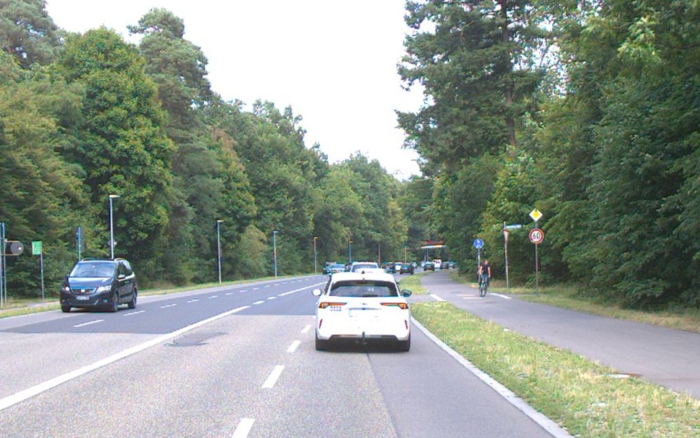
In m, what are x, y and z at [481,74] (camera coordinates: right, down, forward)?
(8.60, -9.02, 72.02)

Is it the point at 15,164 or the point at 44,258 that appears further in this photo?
the point at 44,258

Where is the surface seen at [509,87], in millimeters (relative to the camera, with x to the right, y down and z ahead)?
(10177, -7972, 70079)

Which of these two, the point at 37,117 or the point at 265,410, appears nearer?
the point at 265,410

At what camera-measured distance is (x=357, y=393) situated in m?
13.1

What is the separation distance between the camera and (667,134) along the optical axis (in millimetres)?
32741

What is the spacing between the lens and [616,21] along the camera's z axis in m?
22.5

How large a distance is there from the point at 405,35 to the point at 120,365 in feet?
182

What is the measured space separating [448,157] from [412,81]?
19.0 feet

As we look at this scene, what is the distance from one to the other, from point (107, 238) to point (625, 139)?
41723mm

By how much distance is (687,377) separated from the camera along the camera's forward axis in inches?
575

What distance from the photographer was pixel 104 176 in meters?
67.0

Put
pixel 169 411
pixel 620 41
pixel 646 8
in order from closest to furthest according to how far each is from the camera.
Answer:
pixel 169 411
pixel 646 8
pixel 620 41

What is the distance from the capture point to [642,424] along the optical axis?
1025cm

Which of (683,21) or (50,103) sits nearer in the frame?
(683,21)

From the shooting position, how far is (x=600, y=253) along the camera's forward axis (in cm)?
3618

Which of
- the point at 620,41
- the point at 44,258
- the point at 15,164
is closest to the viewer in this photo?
the point at 620,41

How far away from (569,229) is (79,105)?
3252 cm

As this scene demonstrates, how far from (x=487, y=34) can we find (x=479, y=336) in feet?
164

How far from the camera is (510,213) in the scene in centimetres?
5978

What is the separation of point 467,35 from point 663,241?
4085 cm

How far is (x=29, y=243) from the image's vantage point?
5610 centimetres

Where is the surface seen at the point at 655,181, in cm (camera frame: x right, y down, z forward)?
(940, -109, 3388)
